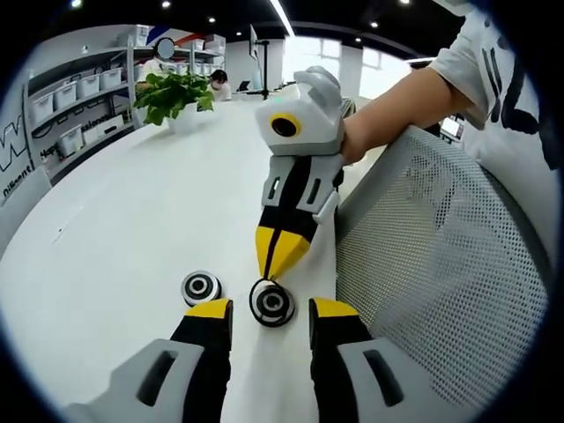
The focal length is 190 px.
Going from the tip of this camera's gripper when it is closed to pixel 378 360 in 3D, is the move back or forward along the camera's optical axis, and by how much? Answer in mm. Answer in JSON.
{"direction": "back", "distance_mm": 69}

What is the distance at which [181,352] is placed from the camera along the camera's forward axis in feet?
0.16

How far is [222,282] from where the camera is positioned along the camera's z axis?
0.649ft

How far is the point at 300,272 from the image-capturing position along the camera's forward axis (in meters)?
0.21

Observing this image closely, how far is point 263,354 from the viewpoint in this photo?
13.9 cm

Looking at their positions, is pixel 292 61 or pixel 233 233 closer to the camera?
pixel 233 233

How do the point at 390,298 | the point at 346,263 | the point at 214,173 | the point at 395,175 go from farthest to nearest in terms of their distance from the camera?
1. the point at 214,173
2. the point at 346,263
3. the point at 395,175
4. the point at 390,298

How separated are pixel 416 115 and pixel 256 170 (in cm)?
33.0

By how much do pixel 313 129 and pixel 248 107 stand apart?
130.9 centimetres

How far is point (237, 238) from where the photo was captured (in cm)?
25.1

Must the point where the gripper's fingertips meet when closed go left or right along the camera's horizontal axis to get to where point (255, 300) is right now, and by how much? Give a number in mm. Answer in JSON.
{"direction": "left", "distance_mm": 27}

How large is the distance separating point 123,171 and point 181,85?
40.4 cm

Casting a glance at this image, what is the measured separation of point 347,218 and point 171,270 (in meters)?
0.27

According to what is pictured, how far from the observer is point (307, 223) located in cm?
15.9

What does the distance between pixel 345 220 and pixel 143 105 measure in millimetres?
809

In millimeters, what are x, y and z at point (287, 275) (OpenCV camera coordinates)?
(10, 70, 211)

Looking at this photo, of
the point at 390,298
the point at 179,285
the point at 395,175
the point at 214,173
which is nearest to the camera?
the point at 390,298

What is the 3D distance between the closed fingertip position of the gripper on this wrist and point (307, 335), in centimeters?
7.5

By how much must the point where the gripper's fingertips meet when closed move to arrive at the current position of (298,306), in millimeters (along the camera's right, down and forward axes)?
(17, 37, 65)

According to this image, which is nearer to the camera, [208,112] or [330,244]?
[330,244]

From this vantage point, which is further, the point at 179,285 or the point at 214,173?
the point at 214,173

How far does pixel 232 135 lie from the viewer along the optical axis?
61.3cm

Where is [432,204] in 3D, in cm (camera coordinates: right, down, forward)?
(16.5, -1.2, 15.2)

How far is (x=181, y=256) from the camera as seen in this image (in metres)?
0.22

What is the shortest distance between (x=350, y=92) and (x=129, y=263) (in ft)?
18.68

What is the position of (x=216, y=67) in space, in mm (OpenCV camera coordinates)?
(-1385, -3272, 2990)

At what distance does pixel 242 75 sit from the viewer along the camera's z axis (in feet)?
12.88
